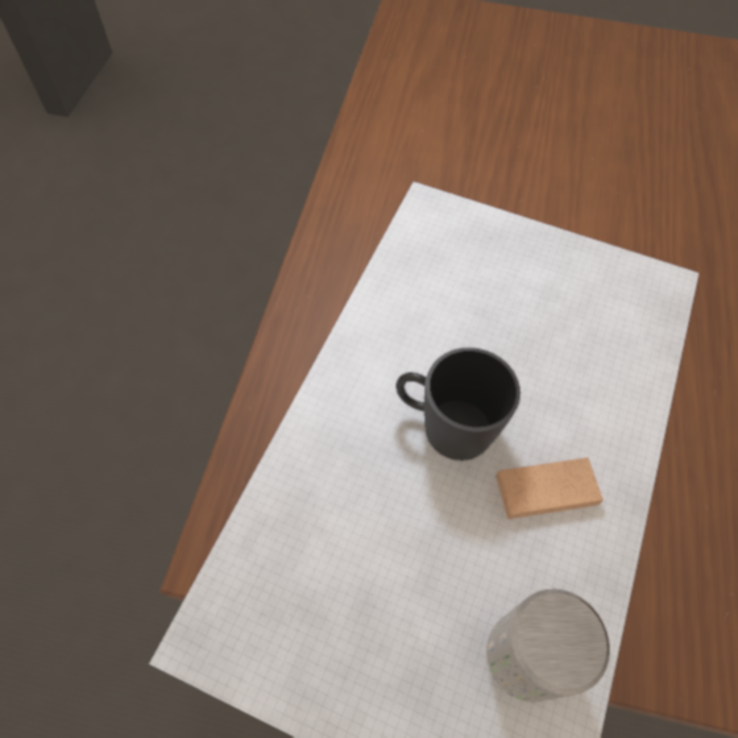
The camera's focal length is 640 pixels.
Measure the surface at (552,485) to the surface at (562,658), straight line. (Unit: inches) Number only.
8
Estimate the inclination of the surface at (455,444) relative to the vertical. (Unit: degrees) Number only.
6
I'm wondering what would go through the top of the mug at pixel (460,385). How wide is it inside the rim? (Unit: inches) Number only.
3
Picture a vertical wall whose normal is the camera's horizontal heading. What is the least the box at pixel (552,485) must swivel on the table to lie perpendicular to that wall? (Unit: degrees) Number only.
79
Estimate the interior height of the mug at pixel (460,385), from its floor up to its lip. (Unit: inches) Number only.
4
